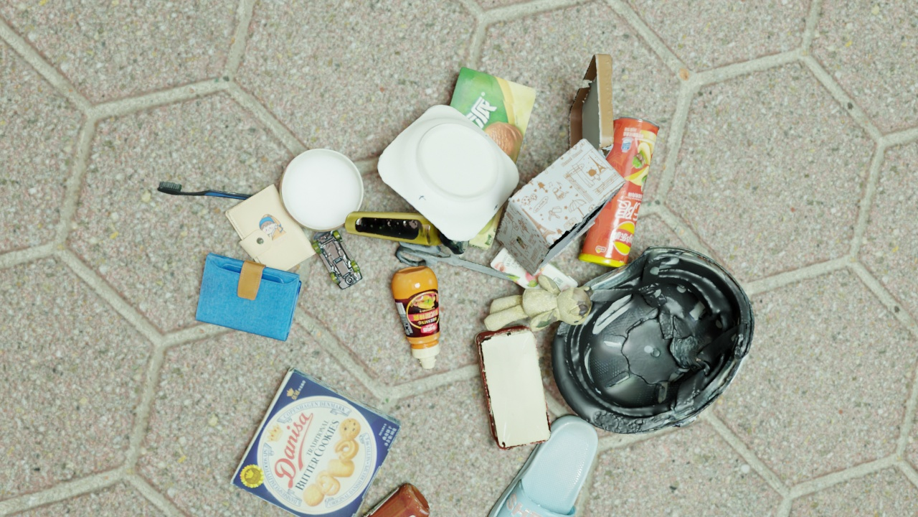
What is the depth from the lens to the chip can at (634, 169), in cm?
96.5
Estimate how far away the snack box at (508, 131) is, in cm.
94.4
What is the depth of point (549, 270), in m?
0.945
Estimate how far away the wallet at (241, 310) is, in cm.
92.6
